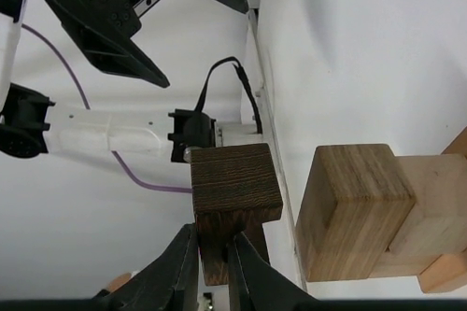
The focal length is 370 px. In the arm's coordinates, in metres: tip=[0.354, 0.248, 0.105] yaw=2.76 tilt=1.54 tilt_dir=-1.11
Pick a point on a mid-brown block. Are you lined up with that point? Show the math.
Mid-brown block: at (359, 195)
Where the gripper would land if lowered straight down: (313, 235)
Gap right in the image ≈ 0.023 m
Gap up in the image ≈ 0.020 m
Image right, in the arm's axes = (cos(yaw), sin(yaw)) = (cos(2.76), sin(2.76)) = (-0.928, 0.372)
Image up, in the arm's axes = (-sin(yaw), cos(yaw)) = (-0.372, -0.928)
Move = gap right × image right + gap up × image up = 0.023 × (-0.928, 0.372) + 0.020 × (-0.372, -0.928) = (-0.029, -0.010) m
Target = tip + move = (0.354, 0.248) + (-0.029, -0.010) = (0.325, 0.238) m
Length of the move = √((-0.029)² + (-0.010)²) = 0.031 m
Lined up (within 0.02 m)? 0.031 ≥ 0.02, so no
